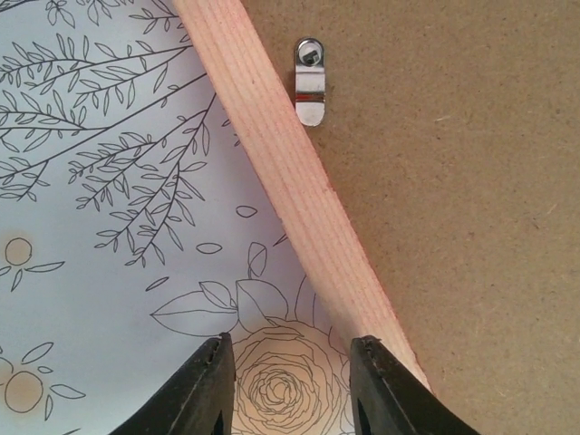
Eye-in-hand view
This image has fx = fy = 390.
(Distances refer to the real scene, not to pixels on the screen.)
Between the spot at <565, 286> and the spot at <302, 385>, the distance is 79 millimeters.
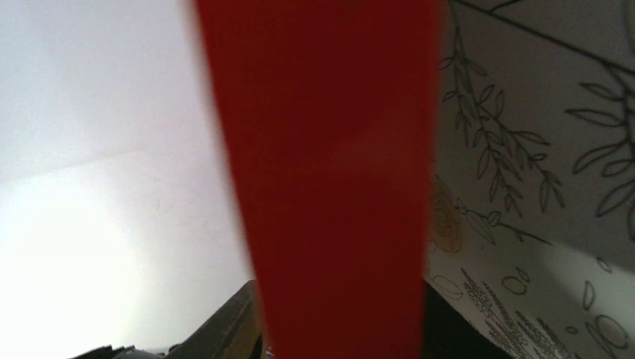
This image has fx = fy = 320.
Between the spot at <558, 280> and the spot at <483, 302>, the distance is 35 millimeters.
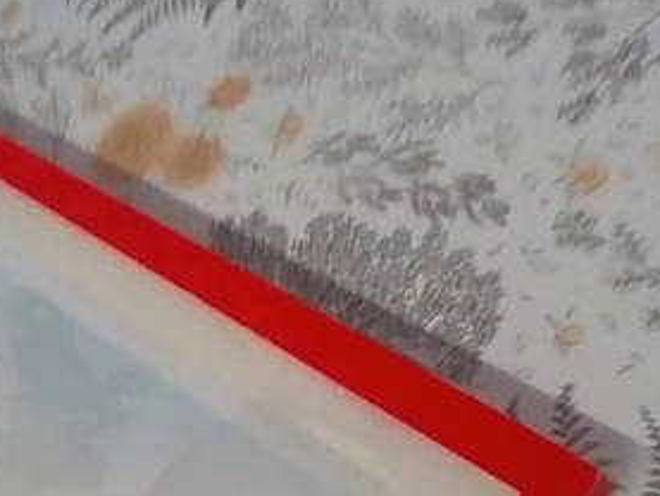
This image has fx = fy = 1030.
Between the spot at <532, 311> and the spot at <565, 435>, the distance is 51 millimeters.
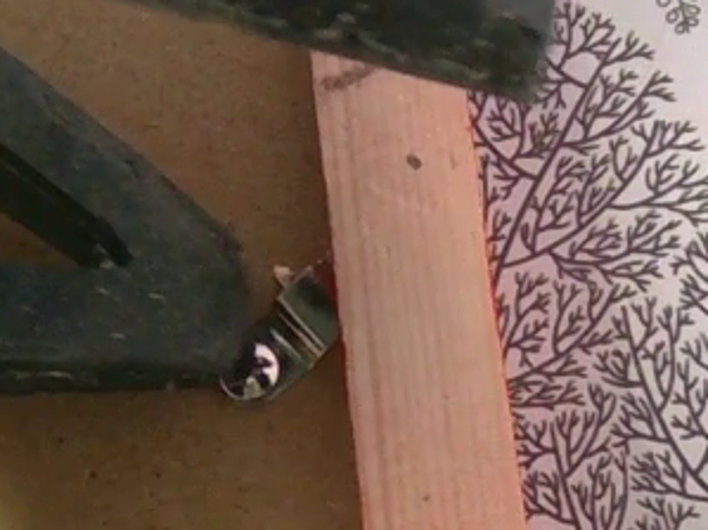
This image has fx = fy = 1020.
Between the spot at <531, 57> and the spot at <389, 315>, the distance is 36 millimeters.
